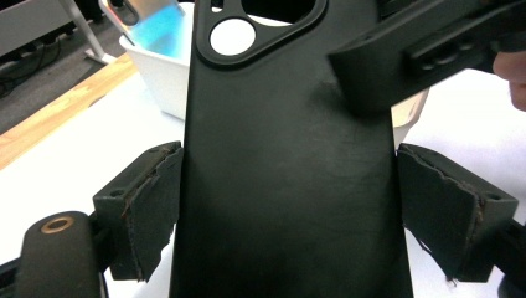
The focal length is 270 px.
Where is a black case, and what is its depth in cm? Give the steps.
Position in the image: (290, 230)
Edge pixels: (185, 149), (393, 149)
Size in pixels = 393 - 185 = 208 px
True size ~ 6.8 cm
Depth = focal length * true size / size in pixels = 270 * 6.8 / 208 = 8.8 cm
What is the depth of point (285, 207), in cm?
8.5
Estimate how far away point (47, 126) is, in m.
0.368
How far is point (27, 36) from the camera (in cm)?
131.0
